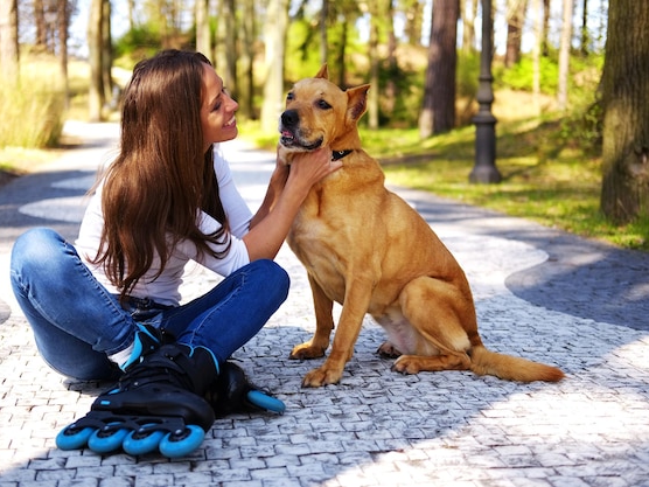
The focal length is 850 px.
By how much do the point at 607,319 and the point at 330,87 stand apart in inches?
105

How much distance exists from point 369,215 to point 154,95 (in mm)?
1208

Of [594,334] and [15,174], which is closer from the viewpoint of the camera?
[594,334]

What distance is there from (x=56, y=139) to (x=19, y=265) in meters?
18.0

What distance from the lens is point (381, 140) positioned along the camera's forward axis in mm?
23018

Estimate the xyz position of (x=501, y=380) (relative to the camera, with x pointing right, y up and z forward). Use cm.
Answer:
(87, -67, 419)

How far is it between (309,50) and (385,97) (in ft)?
17.7

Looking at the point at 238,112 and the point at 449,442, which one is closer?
the point at 449,442

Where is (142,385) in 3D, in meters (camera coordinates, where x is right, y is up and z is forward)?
(-0.69, -0.54, 3.20)

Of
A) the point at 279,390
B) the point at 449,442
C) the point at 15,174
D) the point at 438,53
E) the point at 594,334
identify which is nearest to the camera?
the point at 449,442

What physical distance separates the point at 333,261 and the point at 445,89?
18795 mm

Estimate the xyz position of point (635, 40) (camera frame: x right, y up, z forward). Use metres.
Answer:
(3.22, 2.10, 8.85)

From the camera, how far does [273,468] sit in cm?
302

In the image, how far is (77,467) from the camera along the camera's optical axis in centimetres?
300

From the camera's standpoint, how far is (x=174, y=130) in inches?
144

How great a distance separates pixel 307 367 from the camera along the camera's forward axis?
444 cm

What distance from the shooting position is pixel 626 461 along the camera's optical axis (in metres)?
3.12

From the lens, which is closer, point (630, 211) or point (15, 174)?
point (630, 211)

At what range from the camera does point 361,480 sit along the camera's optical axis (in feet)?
9.60

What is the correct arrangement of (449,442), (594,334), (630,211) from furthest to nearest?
(630,211)
(594,334)
(449,442)

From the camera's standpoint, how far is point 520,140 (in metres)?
17.6

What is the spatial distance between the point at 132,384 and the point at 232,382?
1.47 feet

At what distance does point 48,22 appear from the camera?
38886 millimetres
